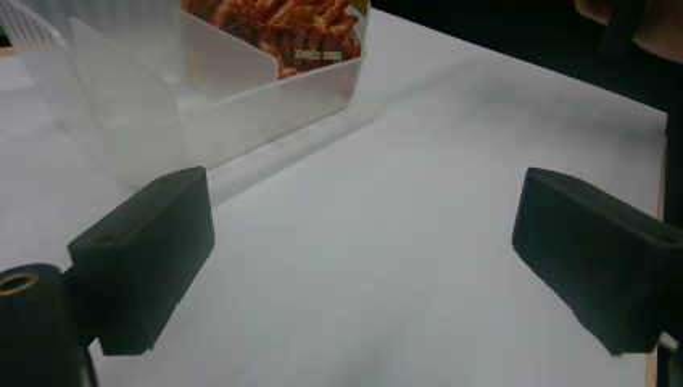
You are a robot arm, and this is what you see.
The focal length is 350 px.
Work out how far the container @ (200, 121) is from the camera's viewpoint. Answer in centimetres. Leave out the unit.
20.4
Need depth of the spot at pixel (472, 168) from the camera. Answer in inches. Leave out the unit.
11.6
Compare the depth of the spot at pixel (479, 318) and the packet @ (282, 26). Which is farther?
packet @ (282, 26)
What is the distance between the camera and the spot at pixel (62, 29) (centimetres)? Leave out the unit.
23.4
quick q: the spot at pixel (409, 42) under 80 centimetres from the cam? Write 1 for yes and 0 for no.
1
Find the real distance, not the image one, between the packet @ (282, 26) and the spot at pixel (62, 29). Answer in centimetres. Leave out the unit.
15.7
